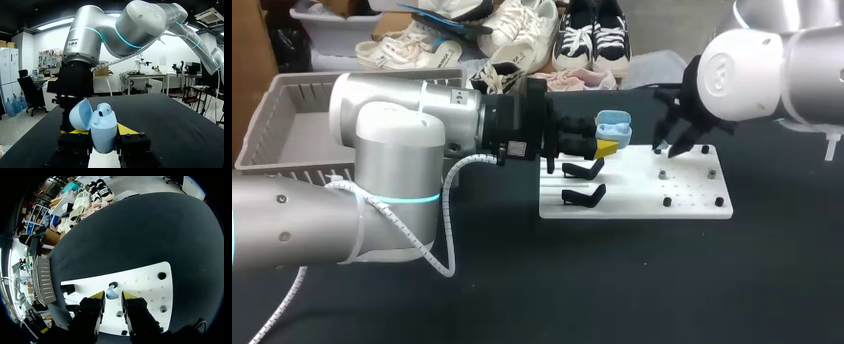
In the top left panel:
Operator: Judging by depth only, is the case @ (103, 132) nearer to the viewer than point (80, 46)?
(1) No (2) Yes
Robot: (2) Yes
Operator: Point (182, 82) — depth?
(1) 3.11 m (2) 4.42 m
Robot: (1) 3.11 m
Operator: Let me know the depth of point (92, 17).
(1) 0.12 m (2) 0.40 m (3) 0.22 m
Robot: (3) 0.22 m
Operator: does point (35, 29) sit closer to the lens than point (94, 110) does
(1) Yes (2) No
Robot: (2) No
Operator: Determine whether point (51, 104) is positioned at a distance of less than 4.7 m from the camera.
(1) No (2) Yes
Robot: (2) Yes
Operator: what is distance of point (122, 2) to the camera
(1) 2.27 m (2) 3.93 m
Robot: (1) 2.27 m
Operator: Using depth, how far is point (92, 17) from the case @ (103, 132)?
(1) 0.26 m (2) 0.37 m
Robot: (1) 0.26 m
